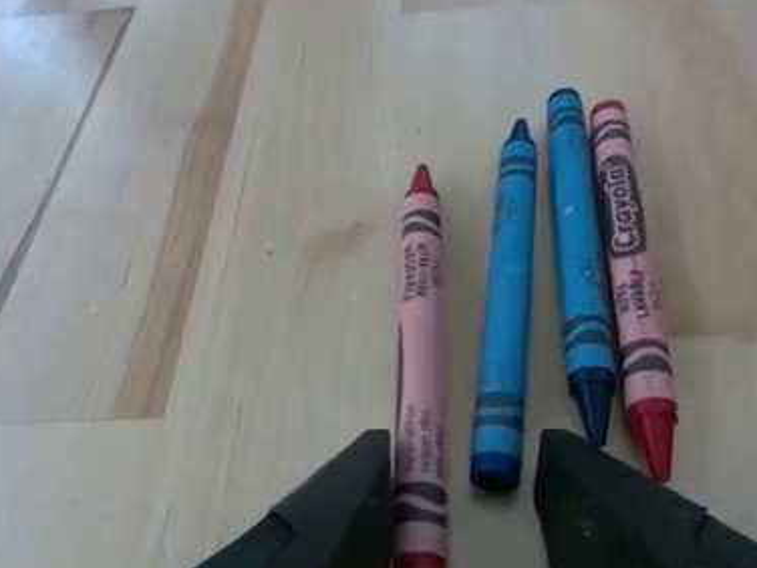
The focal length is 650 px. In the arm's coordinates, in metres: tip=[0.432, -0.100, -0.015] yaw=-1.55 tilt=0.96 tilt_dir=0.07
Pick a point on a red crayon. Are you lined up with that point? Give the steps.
Red crayon: pixel (417, 369)
Where the gripper would land, going straight down: (470, 459)
Error right in the image ≈ -0.009 m
Error up in the image ≈ 0.017 m
Image right, in the arm's axes = (cos(yaw), sin(yaw)) = (cos(-1.55), sin(-1.55)) = (0.021, -1.000)
Image up, in the arm's axes = (-sin(yaw), cos(yaw)) = (1.000, 0.021)
Move = error right * image right + error up * image up = -0.009 * (0.021, -1.000) + 0.017 * (1.000, 0.021) = (0.017, 0.009) m
New position = tip + move = (0.432, -0.100) + (0.017, 0.009) = (0.449, -0.091) m
Distance to move = sqrt(0.017^2 + 0.009^2) = 0.019 m
Lined up (within 0.02 m)? 0.019 < 0.02, so yes
